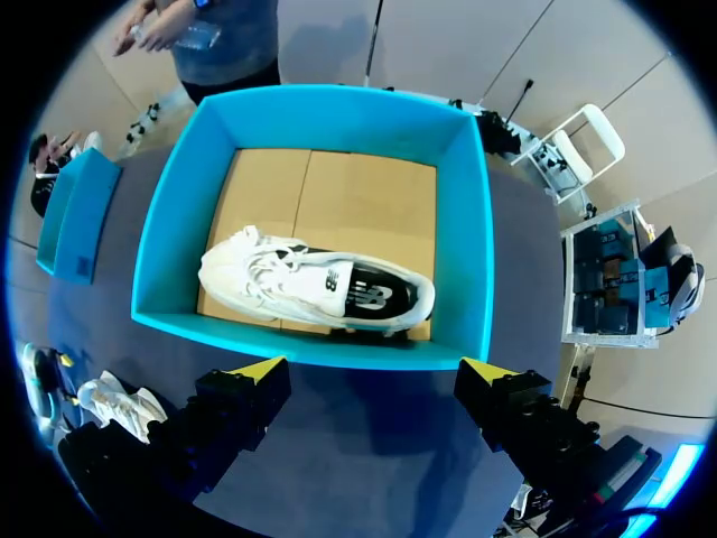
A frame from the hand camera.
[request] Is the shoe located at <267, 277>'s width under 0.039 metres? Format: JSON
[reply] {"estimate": false}
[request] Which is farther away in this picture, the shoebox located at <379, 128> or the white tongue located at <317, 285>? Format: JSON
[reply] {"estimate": "shoebox"}
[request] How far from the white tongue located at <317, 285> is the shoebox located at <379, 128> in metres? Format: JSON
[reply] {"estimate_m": 0.235}
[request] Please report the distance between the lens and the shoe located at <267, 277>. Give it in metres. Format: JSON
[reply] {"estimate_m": 0.225}
